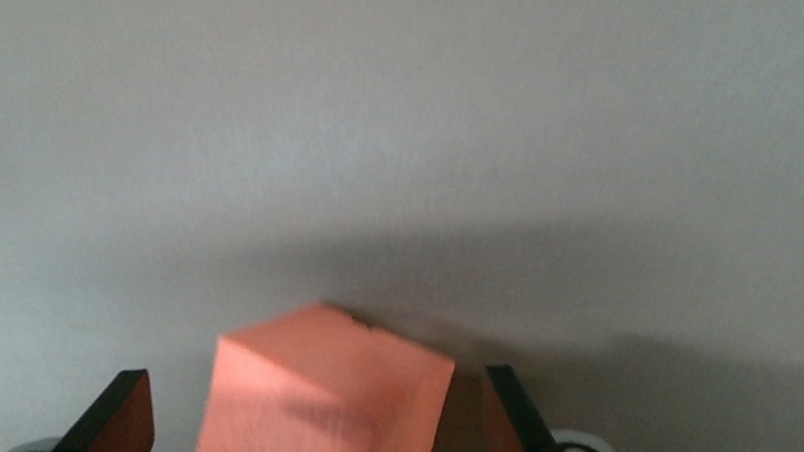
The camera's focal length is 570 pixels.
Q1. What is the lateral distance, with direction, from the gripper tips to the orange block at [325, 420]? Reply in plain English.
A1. The arm's lateral step to align the jaws with the orange block at [325, 420] is 0.2 centimetres right.

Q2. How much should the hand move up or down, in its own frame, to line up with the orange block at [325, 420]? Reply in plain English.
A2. The up/down offset of the orange block at [325, 420] from the tool axis, in the end effector's frame, is 0.7 centimetres down.

